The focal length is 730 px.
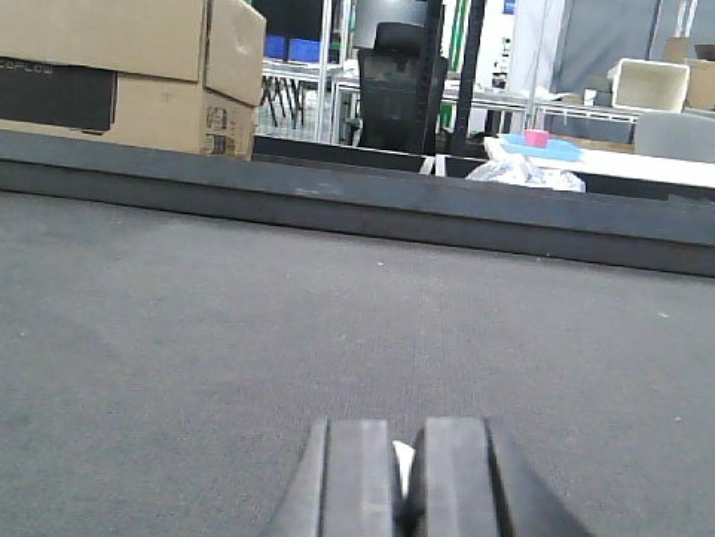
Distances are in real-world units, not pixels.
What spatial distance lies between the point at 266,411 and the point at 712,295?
553 mm

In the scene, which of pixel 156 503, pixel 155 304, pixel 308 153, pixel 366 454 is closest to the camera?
pixel 366 454

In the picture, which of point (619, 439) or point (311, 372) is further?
point (311, 372)

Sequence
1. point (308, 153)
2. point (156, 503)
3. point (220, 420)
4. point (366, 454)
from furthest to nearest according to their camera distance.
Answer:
1. point (308, 153)
2. point (220, 420)
3. point (156, 503)
4. point (366, 454)

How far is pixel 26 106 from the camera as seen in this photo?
3.174 feet

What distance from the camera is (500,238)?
0.906 metres

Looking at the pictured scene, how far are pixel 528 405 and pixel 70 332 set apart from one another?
347mm

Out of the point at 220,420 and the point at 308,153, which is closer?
the point at 220,420

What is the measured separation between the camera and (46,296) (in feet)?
2.107

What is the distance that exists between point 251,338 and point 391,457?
502 mm

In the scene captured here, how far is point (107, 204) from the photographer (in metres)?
0.965

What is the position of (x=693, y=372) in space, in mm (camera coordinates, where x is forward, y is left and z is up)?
(595, -278, -86)

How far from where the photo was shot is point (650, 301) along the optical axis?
29.94 inches

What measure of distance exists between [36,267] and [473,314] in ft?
1.348

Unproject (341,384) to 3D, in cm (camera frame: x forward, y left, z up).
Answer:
(52.5, 1.2, -8.3)

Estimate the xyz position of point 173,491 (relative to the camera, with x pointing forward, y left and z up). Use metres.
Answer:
(0.389, 0.095, -0.116)

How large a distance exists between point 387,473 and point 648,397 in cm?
50.2

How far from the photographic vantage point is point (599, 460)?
44.9 cm

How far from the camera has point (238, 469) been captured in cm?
41.2

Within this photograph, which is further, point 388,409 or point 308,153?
point 308,153

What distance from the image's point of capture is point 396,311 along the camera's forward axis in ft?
2.228

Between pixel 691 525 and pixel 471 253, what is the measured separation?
51.4 cm

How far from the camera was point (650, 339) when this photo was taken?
65.9cm
